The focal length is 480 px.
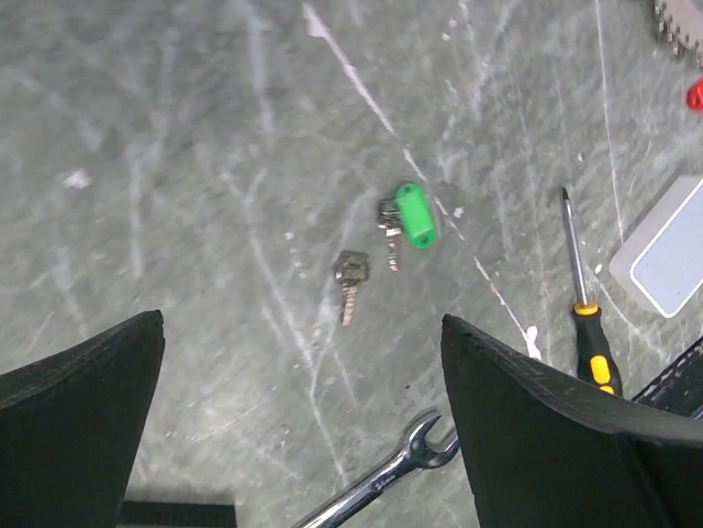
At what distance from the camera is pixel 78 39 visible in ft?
0.866

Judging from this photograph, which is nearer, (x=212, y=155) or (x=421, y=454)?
(x=212, y=155)

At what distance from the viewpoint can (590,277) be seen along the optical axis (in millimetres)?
408

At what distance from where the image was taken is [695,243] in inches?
15.92

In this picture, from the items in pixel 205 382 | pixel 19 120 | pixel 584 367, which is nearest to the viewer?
pixel 19 120

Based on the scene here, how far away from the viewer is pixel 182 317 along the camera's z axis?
1.026ft

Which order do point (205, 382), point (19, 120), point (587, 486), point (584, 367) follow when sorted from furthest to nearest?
point (584, 367) > point (205, 382) > point (19, 120) > point (587, 486)

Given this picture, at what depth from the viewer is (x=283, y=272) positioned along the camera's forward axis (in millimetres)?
328

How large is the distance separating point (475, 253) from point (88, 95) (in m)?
0.285

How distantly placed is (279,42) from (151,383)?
23.9 centimetres

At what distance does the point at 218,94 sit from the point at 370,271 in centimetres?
15.8

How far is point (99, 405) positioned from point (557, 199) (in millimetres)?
365

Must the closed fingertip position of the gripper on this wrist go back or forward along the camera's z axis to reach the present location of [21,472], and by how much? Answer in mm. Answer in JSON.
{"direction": "back", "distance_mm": 74}

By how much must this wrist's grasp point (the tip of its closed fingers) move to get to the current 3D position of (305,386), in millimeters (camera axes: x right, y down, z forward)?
(-18, 72, 201)

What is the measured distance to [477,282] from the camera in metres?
0.376

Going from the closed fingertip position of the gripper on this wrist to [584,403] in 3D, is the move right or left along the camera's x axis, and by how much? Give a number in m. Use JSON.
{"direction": "right", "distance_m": 0.055}

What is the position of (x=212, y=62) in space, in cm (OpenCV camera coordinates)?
(-8.6, -12.5, 28.9)

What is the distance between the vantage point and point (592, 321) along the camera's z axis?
1.292 feet

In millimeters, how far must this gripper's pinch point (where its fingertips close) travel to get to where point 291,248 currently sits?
182

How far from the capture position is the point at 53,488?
0.084m

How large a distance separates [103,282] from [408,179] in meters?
0.217

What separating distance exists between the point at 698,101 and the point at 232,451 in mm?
461

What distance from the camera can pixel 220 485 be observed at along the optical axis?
1.130 ft

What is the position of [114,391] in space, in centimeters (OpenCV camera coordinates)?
(-5.7, 3.1, 11.0)

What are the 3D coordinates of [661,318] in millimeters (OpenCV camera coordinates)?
(278, 49, 440)

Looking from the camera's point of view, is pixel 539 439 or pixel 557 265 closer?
pixel 539 439

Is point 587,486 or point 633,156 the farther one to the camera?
point 633,156
